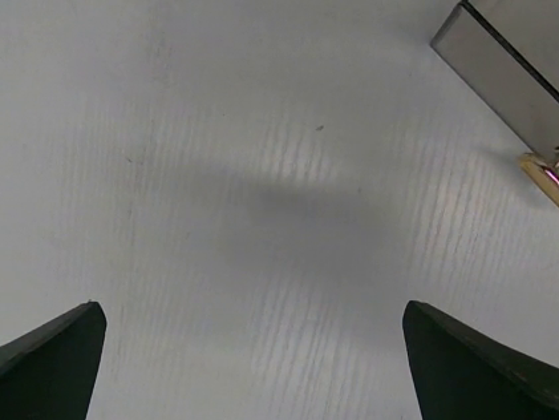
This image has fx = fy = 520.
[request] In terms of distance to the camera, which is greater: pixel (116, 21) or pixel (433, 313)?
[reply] pixel (116, 21)
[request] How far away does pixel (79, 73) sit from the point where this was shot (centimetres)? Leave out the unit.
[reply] 26.6
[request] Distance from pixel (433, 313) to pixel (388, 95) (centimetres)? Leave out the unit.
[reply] 13.6
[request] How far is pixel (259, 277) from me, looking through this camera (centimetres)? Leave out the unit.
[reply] 26.1
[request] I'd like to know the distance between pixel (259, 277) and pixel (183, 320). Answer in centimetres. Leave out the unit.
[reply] 4.8
